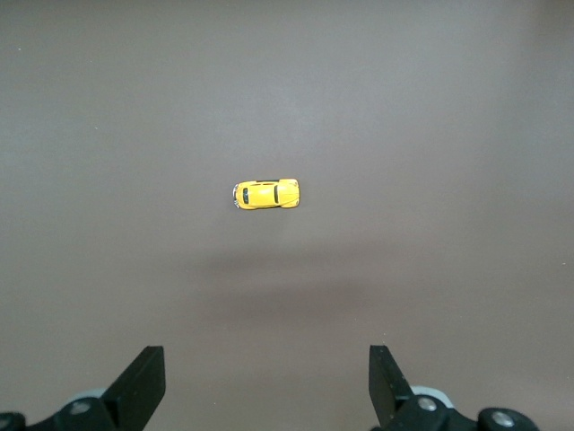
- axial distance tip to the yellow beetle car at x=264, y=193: 411 mm
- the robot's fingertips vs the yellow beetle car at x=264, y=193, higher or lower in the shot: lower
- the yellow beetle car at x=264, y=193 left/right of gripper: left
